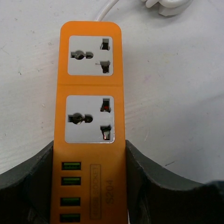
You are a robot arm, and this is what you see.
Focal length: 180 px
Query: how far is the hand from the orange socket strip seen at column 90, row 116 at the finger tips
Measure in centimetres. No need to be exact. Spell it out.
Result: three centimetres
